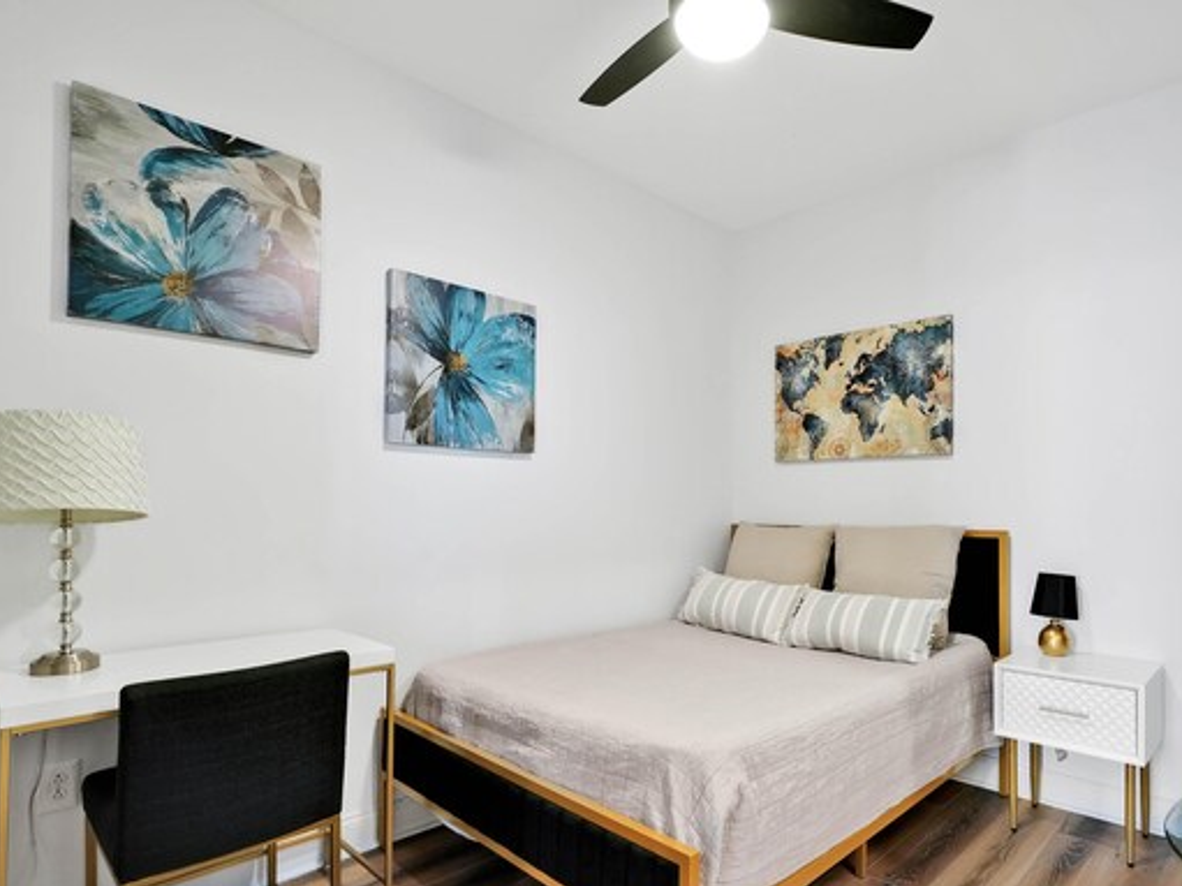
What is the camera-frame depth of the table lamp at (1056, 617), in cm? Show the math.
Edge pixels: (1054, 572), (1054, 657)
Physical span parallel to the image plane ≈ 31.2 cm
Span in the image = 657 − 572 = 85 px
Focal length ≈ 710 px
Depth = focal length × physical span / span in the image = 710 × 31.2 / 85 = 260.6 cm
